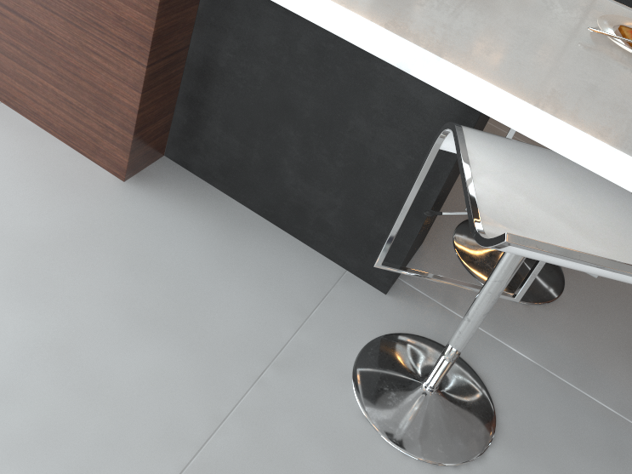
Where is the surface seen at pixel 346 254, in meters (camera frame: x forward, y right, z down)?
(2.01, 0.08, 0.05)

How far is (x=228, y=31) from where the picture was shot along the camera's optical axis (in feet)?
5.99

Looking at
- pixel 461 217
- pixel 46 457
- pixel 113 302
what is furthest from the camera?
pixel 461 217

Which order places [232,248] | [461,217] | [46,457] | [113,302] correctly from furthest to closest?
[461,217] > [232,248] > [113,302] > [46,457]

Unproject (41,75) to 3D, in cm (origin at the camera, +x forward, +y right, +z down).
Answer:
(196, -74, -43)

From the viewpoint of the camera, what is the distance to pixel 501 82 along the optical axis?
138cm

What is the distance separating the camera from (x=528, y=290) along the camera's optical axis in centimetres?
218

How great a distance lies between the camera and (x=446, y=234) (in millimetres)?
2281

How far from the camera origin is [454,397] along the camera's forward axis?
1.80 meters

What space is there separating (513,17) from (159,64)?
33.4 inches

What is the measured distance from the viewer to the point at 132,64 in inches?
70.5

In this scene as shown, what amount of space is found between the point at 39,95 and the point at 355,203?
0.91 metres

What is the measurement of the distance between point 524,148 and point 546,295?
0.84m

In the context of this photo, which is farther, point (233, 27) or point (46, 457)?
point (233, 27)

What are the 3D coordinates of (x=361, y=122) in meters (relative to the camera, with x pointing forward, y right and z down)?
(1.78, 0.11, -0.27)

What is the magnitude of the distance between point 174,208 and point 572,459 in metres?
1.14

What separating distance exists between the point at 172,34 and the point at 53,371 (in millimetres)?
827

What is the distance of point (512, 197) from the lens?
134 cm

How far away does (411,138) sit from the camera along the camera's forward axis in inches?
68.4

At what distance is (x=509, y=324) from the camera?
208 centimetres

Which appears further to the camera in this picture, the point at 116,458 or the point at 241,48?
the point at 241,48

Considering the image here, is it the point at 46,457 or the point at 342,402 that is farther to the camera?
the point at 342,402

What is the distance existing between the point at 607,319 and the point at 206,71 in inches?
52.6
